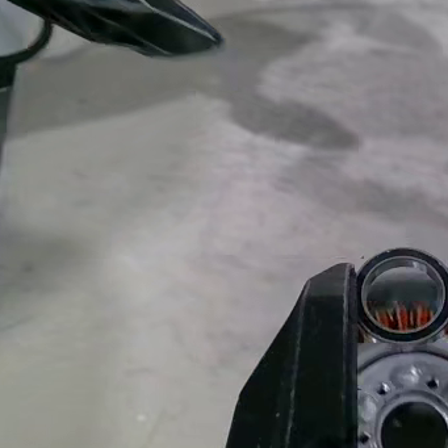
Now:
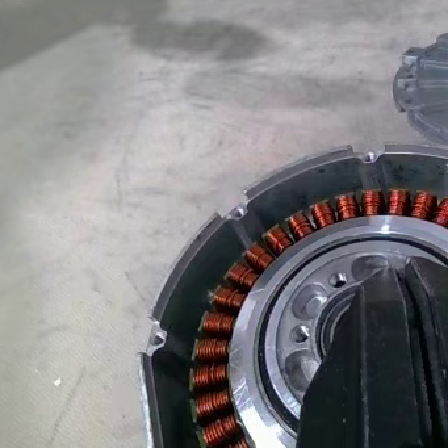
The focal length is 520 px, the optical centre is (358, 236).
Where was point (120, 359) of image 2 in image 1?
[197, 410]
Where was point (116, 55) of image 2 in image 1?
[207, 120]
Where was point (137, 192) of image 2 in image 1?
[218, 258]
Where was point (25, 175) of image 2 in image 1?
[120, 219]
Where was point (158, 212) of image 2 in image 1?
[236, 281]
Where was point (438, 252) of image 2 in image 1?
out of view
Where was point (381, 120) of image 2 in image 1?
[434, 237]
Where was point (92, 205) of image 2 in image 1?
[179, 262]
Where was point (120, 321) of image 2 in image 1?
[197, 375]
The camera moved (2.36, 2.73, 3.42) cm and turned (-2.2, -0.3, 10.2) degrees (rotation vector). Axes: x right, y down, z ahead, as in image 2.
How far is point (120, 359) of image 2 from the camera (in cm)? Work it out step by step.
Match in image 1: (197, 410)
Lens distortion: small
Without the rotation = (197, 410) rotated by (2.2, 0.3, -10.2) degrees = (233, 413)
Disparity in x = 233 − 120 = 113 px
Pixels from centre = 233 − 358 = -125 px
Depth = (focal length × move right − pixels from centre × move ahead) / disparity = (520 × 2.36 − (-125) × 3.42) / 113 = (1227.2 − (-427.5)) / 113 = 1654.7 / 113 = 14.6 cm
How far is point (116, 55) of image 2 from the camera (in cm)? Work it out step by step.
Match in image 1: (207, 120)
Lens distortion: small
Without the rotation = (207, 120) rotated by (2.2, 0.3, -10.2) degrees = (189, 128)
Disparity in x = 189 − 116 = 73 px
Pixels from centre = 189 − 358 = -169 px
Depth = (focal length × move right − pixels from centre × move ahead) / disparity = (520 × 2.36 − (-169) × 3.42) / 73 = (1227.2 − (-577.98)) / 73 = 1805.18 / 73 = 24.7 cm
